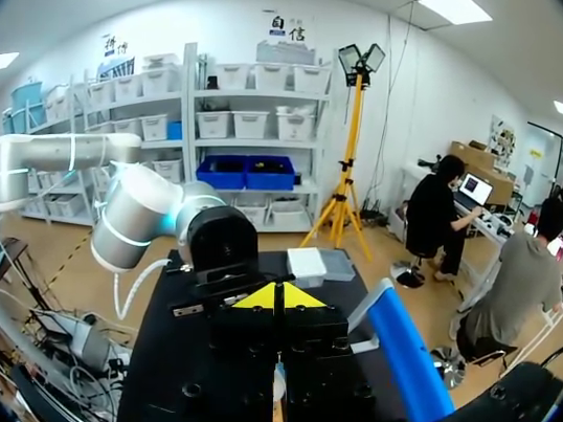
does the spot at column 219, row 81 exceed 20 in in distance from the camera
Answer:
yes
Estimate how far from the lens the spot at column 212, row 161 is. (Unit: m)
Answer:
2.140 m
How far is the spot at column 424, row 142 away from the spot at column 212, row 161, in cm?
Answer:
263.3 cm
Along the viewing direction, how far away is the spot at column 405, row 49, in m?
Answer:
1.803 m
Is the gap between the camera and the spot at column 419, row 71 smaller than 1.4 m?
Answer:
no
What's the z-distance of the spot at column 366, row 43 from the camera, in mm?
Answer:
1778 mm
